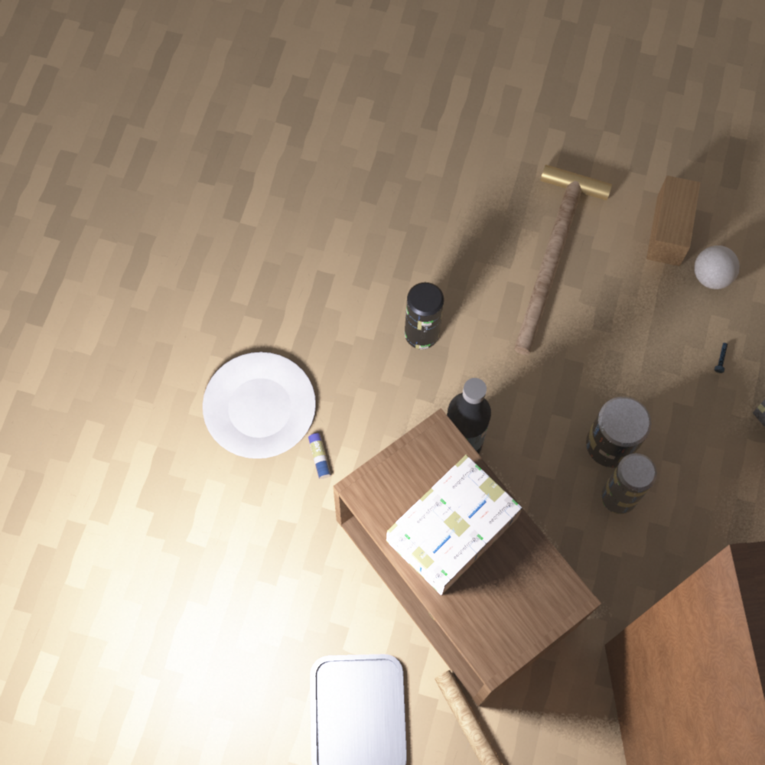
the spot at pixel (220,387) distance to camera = 5.9 ft
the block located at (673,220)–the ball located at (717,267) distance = 0.3 ft
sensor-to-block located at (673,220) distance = 6.1 ft
